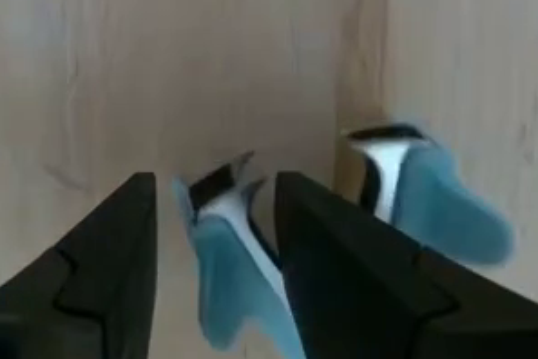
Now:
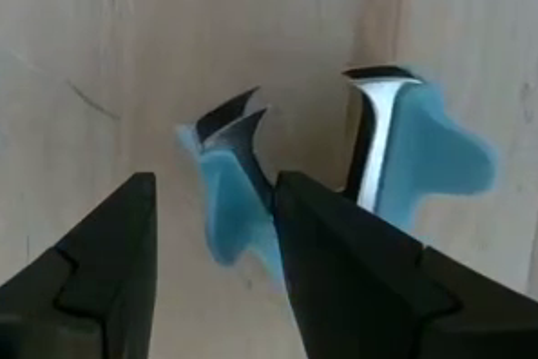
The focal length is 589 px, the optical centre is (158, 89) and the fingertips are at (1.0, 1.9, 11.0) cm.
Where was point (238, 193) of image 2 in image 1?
[235, 266]
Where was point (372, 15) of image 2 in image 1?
[355, 68]
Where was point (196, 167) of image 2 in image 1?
[190, 240]
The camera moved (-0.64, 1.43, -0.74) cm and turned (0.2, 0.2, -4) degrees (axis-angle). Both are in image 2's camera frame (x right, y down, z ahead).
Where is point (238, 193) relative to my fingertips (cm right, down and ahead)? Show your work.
In image 1: (235, 266)
Lens distortion: small
Corrected for the turn = (235, 266) rotated by (-0.2, -0.2, 4) degrees = (220, 273)
Parallax in y = 273 − 193 = 80 px
Pixels from centre = 273 − 89 = 184 px
Depth = (focal length × move down − pixels from centre × move ahead) ÷ parallax = (589 × 1.43 − 184 × (-0.74)) ÷ 80 = (842.27 − (-136.16)) ÷ 80 = 978.43 ÷ 80 = 12.2 cm
Right of the camera = (x − centre x) × depth ÷ focal length = (238 − 158) × 12.2 ÷ 589 = 1.7 cm
Down from the camera = (y − centre y) × depth ÷ focal length = (193 − 89) × 12.2 ÷ 589 = 2.2 cm
Offset = (right, down, depth) − fingertips = (1.7, 2.2, 12.2) − (1.0, 1.9, 11.0) = (0.7, 0.3, 1.2) cm
Would closing now pinch that exact spot? maybe
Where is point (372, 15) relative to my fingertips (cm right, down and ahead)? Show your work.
In image 1: (355, 68)
Lens distortion: small
Corrected for the turn = (355, 68) rotated by (-0.2, -0.2, 4) degrees = (354, 84)
Parallax in y = 84 − 15 = 69 px
Pixels from centre = 84 − 89 = -5 px
Depth = (focal length × move down − pixels from centre × move ahead) ÷ parallax = (589 × 1.43 − (-5) × (-0.74)) ÷ 69 = (842.27 − 3.7) ÷ 69 = 838.57 ÷ 69 = 12.2 cm
Right of the camera = (x − centre x) × depth ÷ focal length = (372 − 158) × 12.2 ÷ 589 = 4.4 cm
Down from the camera = (y − centre y) × depth ÷ focal length = (15 − 89) × 12.2 ÷ 589 = -1.5 cm
Offset = (right, down, depth) − fingertips = (4.4, -1.5, 12.2) − (1.0, 1.9, 11.0) = (3.4, -3.4, 1.2) cm
Would closing now pinch that exact spot? no
